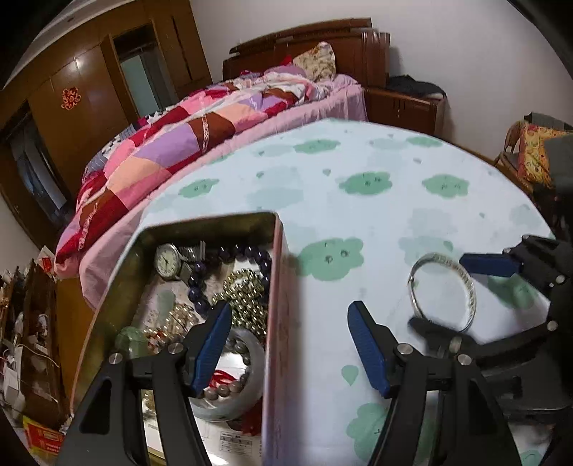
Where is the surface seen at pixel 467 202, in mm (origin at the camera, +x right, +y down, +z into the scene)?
(211, -53, 193)

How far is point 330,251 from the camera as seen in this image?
194mm

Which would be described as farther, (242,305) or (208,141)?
(208,141)

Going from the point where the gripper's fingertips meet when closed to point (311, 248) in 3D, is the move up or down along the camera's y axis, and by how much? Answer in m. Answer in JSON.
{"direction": "up", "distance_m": 0.033}

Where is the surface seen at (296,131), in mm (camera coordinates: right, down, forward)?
(14, -215, 369)

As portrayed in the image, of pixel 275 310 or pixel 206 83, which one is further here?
pixel 206 83

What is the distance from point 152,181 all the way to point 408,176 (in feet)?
2.572

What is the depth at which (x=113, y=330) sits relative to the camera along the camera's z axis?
0.451 ft

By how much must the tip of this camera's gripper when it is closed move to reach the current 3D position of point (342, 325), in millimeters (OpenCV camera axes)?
(38, 21, 18)

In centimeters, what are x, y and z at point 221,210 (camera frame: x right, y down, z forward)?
(-8.2, -4.4, 25.7)

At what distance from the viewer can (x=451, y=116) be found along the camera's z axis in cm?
112.1

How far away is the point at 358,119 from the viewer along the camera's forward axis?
4.170ft

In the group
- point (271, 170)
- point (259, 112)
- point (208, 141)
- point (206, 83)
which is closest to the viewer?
point (271, 170)

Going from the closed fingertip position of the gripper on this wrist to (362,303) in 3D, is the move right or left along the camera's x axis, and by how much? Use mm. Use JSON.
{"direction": "right", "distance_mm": 39}

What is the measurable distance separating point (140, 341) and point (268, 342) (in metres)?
0.107

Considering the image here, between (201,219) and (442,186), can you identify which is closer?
(201,219)

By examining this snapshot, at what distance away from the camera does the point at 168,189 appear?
322 millimetres

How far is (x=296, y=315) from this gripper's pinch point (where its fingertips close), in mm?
34

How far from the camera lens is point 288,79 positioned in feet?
3.601

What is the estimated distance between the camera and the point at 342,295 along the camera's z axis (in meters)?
0.164

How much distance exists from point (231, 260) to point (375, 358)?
0.522 ft

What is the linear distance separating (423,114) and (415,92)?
7.10 inches

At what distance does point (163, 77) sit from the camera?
2.023m

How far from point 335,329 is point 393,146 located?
28.6cm

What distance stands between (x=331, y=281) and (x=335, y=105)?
1.289 meters

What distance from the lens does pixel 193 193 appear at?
293mm

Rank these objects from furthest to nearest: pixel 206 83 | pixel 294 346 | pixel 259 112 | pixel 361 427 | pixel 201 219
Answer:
pixel 206 83, pixel 259 112, pixel 201 219, pixel 294 346, pixel 361 427
